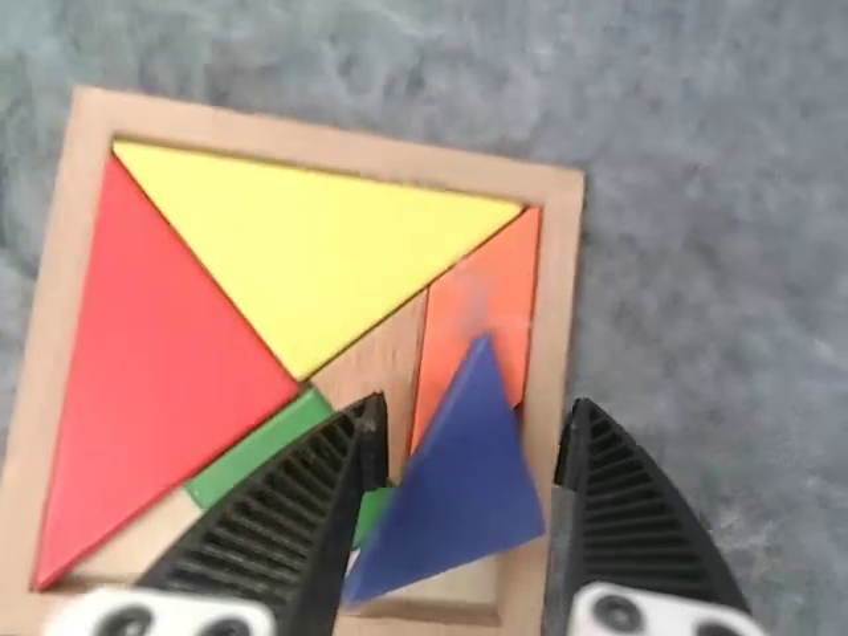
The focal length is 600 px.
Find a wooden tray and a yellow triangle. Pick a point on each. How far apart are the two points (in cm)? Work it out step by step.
Wooden tray: pixel (331, 131), depth ≈ 15.0 cm
Yellow triangle: pixel (318, 253), depth ≈ 14.7 cm
Offset in the image plane ≈ 3.1 cm
Depth offset = 15.0 - 14.7 = 0.3 cm
Total distance = √(offset in the image plane² + depth offset²) = √(3.1² + 0.3²) = 3.1 cm
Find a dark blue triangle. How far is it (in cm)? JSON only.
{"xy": [457, 490], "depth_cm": 13.8}
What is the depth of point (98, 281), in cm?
14.0
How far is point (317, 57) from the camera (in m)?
0.16
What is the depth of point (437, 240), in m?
0.15
